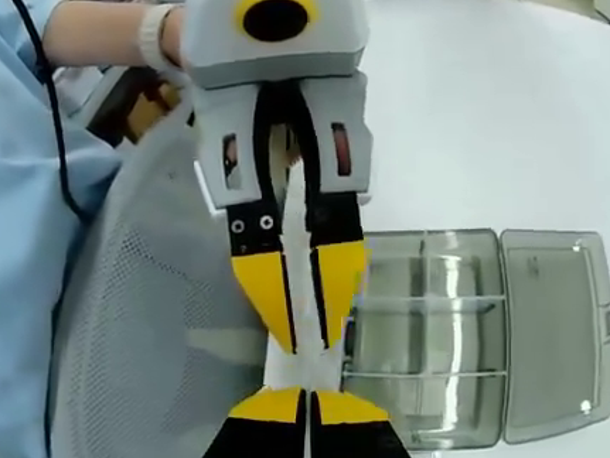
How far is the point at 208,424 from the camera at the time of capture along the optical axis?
25.3cm

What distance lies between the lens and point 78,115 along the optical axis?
3.498 feet

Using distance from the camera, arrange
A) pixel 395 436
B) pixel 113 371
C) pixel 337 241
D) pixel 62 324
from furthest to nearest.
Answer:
pixel 113 371, pixel 62 324, pixel 337 241, pixel 395 436

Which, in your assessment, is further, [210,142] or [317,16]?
[210,142]

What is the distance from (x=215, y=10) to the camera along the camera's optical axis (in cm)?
8.0

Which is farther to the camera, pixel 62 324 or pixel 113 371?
pixel 113 371

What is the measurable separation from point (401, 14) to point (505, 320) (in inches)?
22.18

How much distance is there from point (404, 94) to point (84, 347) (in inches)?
17.05

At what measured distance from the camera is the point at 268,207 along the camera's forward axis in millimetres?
122

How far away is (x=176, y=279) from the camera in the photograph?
0.844ft

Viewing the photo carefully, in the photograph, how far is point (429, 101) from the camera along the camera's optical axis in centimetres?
32.6

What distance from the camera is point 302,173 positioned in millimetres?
332

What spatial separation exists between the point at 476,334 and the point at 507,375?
0.190 ft

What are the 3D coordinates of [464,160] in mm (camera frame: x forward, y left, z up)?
(275, -165, 75)

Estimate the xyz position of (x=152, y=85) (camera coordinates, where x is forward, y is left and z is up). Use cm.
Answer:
(155.8, 95.5, 92.6)

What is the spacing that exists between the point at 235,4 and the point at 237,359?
0.303 metres

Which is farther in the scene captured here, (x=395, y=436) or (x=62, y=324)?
(x=62, y=324)

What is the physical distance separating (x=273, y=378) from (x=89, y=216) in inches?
8.28

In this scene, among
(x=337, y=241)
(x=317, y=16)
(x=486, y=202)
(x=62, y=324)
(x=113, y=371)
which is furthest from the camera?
(x=486, y=202)

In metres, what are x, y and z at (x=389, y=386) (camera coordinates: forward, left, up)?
(0.207, -0.068, -0.124)

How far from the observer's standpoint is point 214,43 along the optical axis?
9.4cm

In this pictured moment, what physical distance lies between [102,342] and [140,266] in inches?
2.91

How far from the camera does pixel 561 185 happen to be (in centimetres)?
22.6
